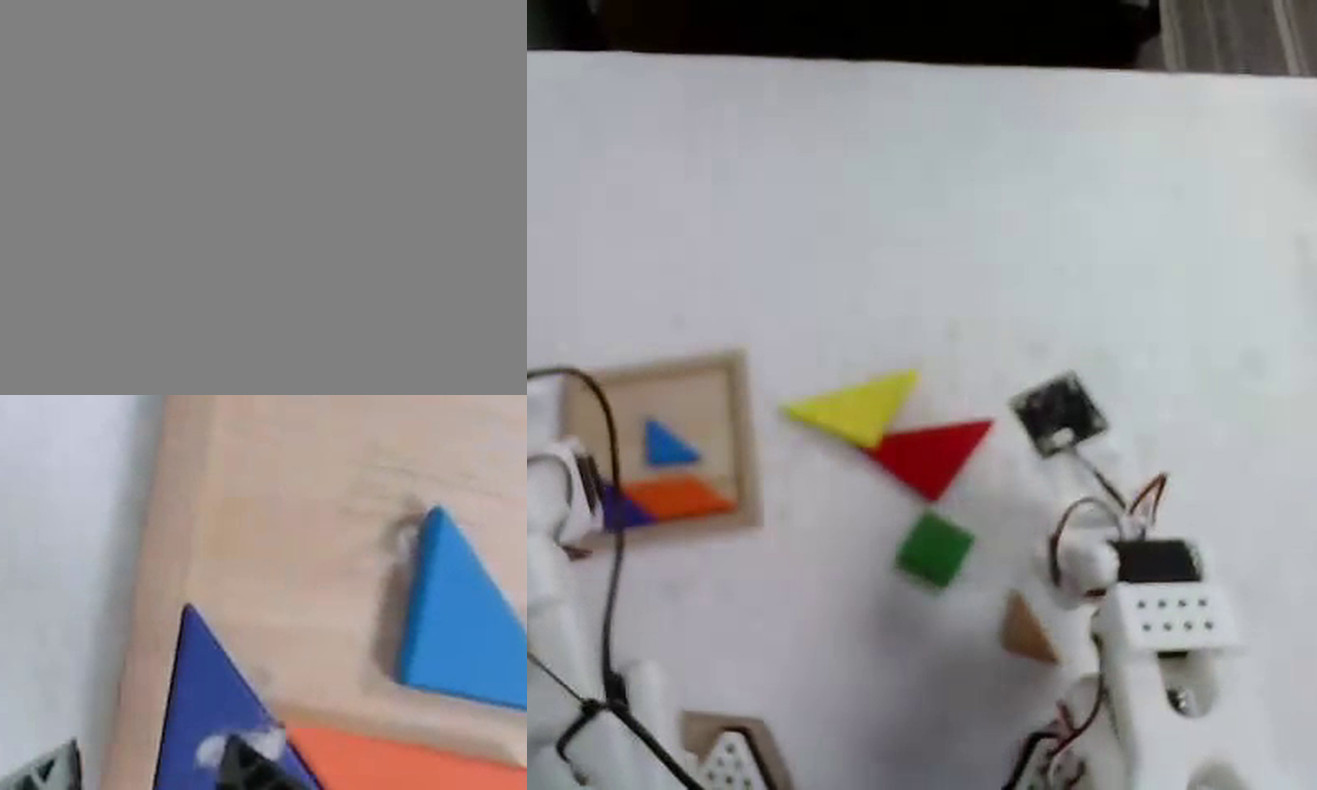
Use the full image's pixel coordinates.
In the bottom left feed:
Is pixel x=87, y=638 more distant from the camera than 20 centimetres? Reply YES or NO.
NO
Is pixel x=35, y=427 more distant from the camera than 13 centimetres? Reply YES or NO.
YES
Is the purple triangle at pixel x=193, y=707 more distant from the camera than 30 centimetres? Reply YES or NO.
NO
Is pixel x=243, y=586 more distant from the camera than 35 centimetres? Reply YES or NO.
NO
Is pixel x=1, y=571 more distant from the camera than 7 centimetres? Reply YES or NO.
YES
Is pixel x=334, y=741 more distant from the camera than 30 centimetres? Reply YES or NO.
NO
